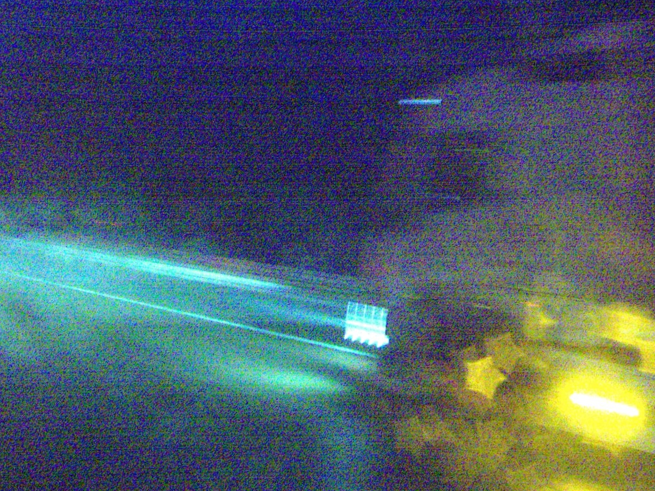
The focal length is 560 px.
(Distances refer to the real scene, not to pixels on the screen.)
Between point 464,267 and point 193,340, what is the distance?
447cm

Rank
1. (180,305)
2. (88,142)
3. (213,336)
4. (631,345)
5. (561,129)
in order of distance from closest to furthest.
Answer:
(631,345) → (561,129) → (213,336) → (180,305) → (88,142)

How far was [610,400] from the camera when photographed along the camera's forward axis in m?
5.07

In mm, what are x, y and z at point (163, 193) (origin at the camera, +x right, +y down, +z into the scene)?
(-11777, -3559, 39446)

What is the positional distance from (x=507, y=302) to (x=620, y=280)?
96cm

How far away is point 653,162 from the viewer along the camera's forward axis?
5139mm

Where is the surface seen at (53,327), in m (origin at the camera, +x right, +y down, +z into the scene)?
(-3.98, 1.15, 7.87)

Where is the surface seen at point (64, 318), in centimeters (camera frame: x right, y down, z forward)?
(-419, 112, 865)

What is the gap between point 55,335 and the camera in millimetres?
7291

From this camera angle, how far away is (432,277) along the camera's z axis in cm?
588

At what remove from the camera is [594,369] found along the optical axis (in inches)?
226

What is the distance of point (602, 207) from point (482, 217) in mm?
1024

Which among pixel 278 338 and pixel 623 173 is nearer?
pixel 623 173

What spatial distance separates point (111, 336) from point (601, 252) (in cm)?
619

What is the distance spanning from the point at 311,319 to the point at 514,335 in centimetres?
847

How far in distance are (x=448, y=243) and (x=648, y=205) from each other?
1.73 metres

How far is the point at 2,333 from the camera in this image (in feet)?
22.8

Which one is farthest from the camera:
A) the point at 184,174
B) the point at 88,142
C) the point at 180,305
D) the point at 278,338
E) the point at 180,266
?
the point at 88,142

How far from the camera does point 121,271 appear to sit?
55.4 feet

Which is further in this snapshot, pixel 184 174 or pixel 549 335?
pixel 184 174

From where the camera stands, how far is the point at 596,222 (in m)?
5.26

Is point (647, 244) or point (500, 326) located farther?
point (500, 326)

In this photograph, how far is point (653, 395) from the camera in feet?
16.1
